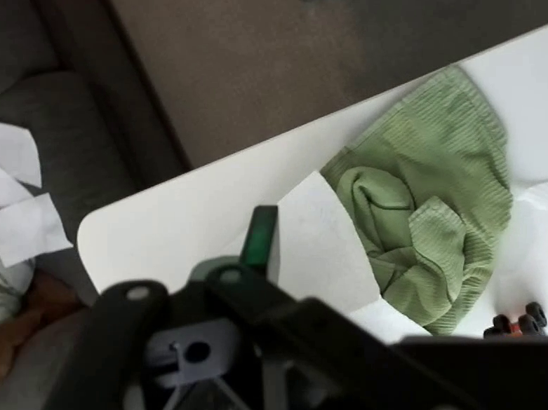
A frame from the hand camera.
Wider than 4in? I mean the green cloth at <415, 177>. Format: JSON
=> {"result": true}
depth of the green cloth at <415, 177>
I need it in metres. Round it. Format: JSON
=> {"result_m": 0.58}
